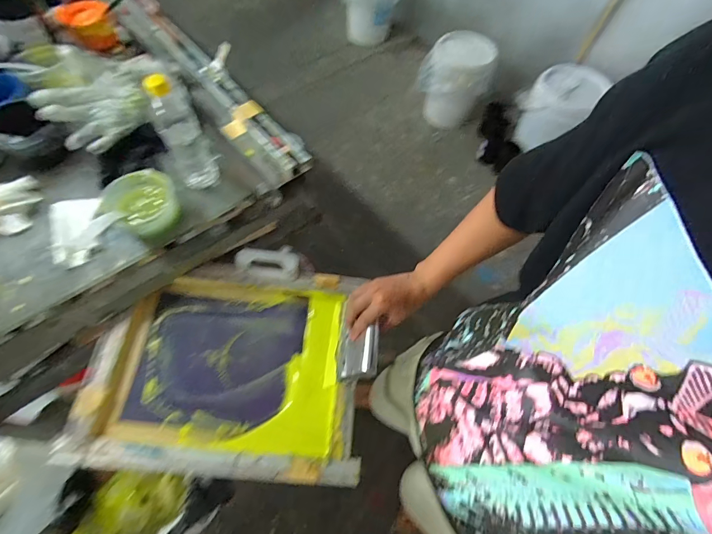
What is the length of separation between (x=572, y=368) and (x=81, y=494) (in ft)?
3.81

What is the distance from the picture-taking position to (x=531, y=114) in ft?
5.54

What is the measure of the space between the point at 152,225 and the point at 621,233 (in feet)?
2.23

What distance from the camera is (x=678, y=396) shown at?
183 millimetres

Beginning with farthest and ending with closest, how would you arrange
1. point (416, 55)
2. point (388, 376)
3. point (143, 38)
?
point (416, 55), point (143, 38), point (388, 376)

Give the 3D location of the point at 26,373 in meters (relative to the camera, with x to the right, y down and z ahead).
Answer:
(-0.577, 0.187, 0.629)

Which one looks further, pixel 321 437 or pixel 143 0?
pixel 143 0

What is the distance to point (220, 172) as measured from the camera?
751mm

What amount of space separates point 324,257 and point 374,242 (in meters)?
0.28

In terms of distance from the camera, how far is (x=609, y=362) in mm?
214

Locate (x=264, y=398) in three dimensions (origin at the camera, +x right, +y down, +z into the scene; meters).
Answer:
(-0.175, 0.252, 0.689)

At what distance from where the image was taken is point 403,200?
1768mm

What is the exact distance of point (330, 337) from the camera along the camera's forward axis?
72.5 centimetres

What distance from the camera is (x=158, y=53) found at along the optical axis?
97.6 centimetres

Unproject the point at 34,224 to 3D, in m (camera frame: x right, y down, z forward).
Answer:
(-0.603, -0.080, 0.674)

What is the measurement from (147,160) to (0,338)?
410mm

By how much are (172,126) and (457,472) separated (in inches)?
27.08

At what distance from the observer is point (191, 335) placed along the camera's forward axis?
2.341ft

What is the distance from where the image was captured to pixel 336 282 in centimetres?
76.9

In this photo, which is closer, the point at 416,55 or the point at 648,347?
the point at 648,347

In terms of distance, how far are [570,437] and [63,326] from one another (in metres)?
0.77

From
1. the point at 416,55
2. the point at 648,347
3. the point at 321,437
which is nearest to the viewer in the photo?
the point at 648,347
